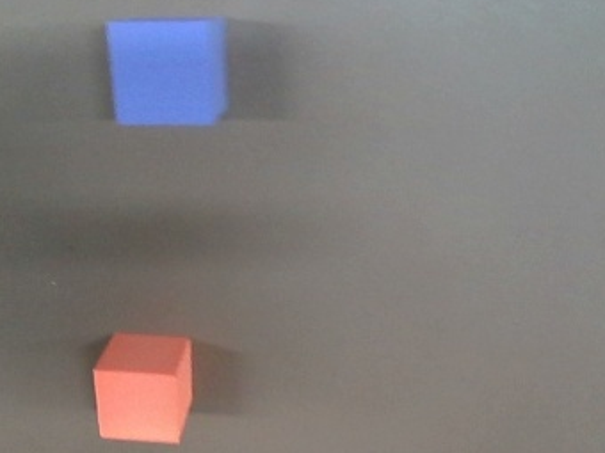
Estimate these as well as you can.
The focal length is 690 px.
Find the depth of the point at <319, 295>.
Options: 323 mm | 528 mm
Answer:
528 mm
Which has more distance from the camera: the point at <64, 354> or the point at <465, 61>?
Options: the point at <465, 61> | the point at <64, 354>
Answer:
the point at <64, 354>
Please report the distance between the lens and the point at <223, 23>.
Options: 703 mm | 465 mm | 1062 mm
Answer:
465 mm
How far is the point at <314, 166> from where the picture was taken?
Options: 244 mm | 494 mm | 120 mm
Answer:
494 mm
